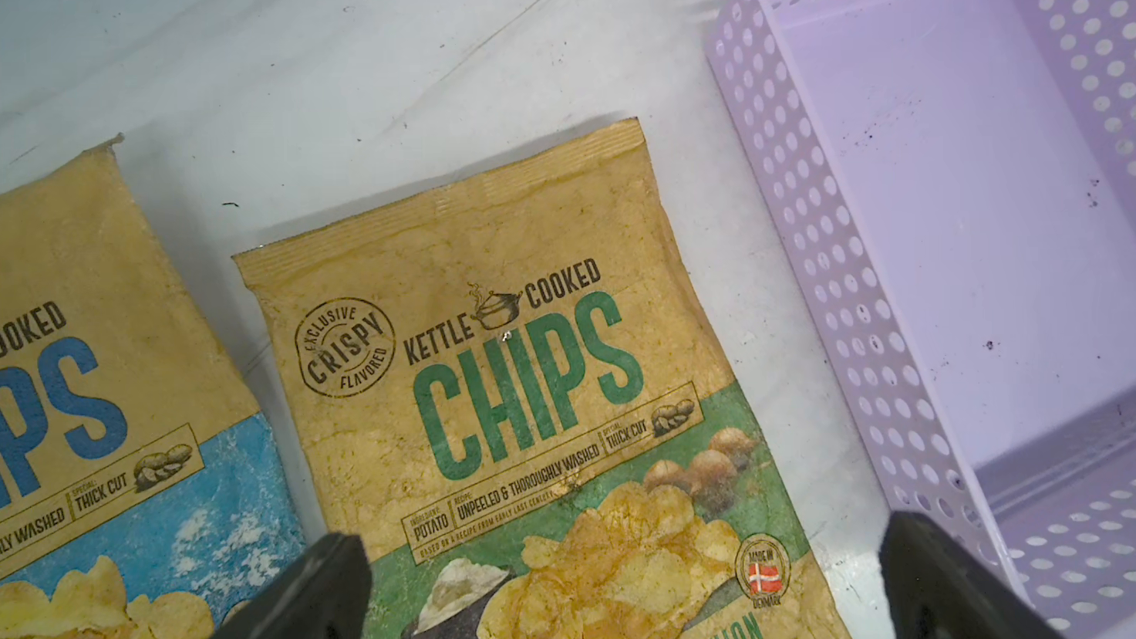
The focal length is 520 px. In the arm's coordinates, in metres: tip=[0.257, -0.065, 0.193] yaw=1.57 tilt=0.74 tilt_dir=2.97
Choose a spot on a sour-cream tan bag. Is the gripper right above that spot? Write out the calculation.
Sour-cream tan bag: at (549, 400)
Going straight down, the gripper lands at: (538, 455)
Gap right in the picture ≈ 0.005 m
Gap up in the picture ≈ 0.025 m
Picture right, in the arm's axes = (cos(yaw), sin(yaw)) = (cos(1.57), sin(1.57)) = (0.001, 1.000)
Picture up, in the arm's axes = (-sin(yaw), cos(yaw)) = (-1.000, 0.001)
Move = gap right × picture right + gap up × picture up = 0.005 × (0.001, 1.000) + 0.025 × (-1.000, 0.001) = (-0.025, 0.005) m
Goal = tip + move = (0.257, -0.065) + (-0.025, 0.005) = (0.232, -0.060) m
Distance to move = √((-0.025)² + 0.005²) = 0.025 m
Lined up (within 0.02 m)? 0.025 ≥ 0.02, so no
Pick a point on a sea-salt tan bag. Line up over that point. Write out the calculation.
Sea-salt tan bag: at (28, 368)
Going straight down, the gripper lands at: (538, 455)
Gap right in the picture ≈ -0.228 m
Gap up in the picture ≈ 0.040 m
Picture right, in the arm's axes = (cos(yaw), sin(yaw)) = (cos(1.57), sin(1.57)) = (0.001, 1.000)
Picture up, in the arm's axes = (-sin(yaw), cos(yaw)) = (-1.000, 0.001)
Move = gap right × picture right + gap up × picture up = -0.228 × (0.001, 1.000) + 0.040 × (-1.000, 0.001) = (-0.040, -0.228) m
Goal = tip + move = (0.257, -0.065) + (-0.040, -0.228) = (0.217, -0.293) m
Distance to move = √((-0.040)² + (-0.228)²) = 0.231 m
Lined up before moving (within 0.02 m)? 0.231 ≥ 0.02, so no
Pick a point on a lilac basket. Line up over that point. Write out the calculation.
Lilac basket: at (831, 208)
Going straight down, the gripper lands at: (538, 455)
Gap right in the picture ≈ 0.132 m
Gap up in the picture ≈ 0.105 m
Picture right, in the arm's axes = (cos(yaw), sin(yaw)) = (cos(1.57), sin(1.57)) = (0.001, 1.000)
Picture up, in the arm's axes = (-sin(yaw), cos(yaw)) = (-1.000, 0.001)
Move = gap right × picture right + gap up × picture up = 0.132 × (0.001, 1.000) + 0.105 × (-1.000, 0.001) = (-0.105, 0.132) m
Goal = tip + move = (0.257, -0.065) + (-0.105, 0.132) = (0.152, 0.067) m
Distance to move = √((-0.105)² + 0.132²) = 0.169 m
Lined up before moving (within 0.02 m)? 0.169 ≥ 0.02, so no
